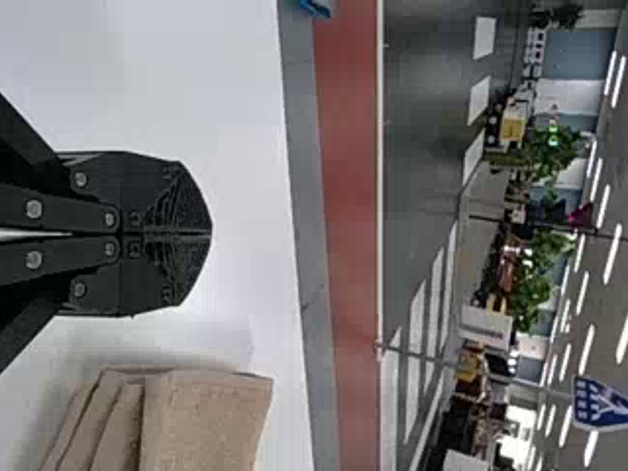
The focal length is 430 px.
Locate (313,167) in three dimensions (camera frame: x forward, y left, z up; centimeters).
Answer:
(222.8, 0.0, 35.4)

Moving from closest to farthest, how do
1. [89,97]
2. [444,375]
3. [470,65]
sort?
[89,97] → [470,65] → [444,375]

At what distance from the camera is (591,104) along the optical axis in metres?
12.350

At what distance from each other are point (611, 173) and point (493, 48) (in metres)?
4.563

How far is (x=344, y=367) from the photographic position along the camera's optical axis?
10.025 feet

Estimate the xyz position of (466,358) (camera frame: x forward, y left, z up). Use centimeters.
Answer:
(842.8, -311.0, -250.6)

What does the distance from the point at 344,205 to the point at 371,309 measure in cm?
112.7

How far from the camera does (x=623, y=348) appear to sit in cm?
590.5

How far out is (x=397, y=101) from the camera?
3244mm

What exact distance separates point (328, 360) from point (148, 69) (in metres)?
2.651

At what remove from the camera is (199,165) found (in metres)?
0.352

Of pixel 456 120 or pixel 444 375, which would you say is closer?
pixel 456 120

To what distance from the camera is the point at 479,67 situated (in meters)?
6.408

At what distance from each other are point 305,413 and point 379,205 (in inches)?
106.31

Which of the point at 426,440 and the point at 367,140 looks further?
the point at 426,440

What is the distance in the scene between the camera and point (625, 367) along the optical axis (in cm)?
572.0

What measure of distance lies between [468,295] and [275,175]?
8961 mm

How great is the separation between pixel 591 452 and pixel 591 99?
10621 millimetres

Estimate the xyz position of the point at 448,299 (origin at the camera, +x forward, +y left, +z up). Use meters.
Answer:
(6.612, -2.147, -1.016)

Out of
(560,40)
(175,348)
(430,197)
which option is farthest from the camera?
(560,40)

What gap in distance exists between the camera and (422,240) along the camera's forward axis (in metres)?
4.641

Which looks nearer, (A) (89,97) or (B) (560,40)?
(A) (89,97)

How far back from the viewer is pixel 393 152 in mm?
3321
